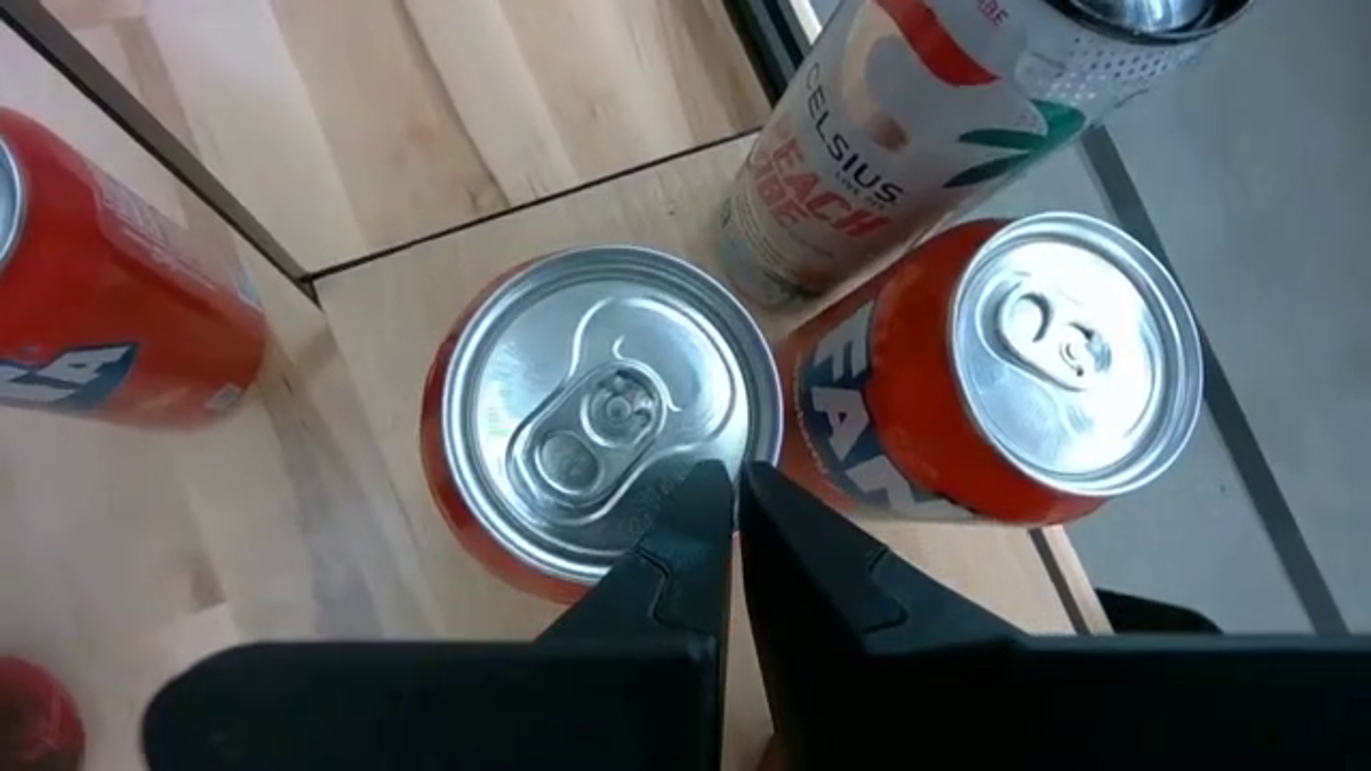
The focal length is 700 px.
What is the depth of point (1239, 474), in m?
1.339
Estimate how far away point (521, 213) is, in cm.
23.8
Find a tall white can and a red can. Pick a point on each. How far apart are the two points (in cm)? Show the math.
Tall white can: pixel (945, 86), depth ≈ 12.1 cm
Red can: pixel (992, 382), depth ≈ 12.6 cm
Gap in the image plane ≈ 5.2 cm
Depth gap = 12.6 − 12.1 = 0.5 cm
Total distance = √(gap in the image plane² + depth gap²) = √(5.2² + 0.5²) = 5.2 cm
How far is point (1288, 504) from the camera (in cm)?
134.9
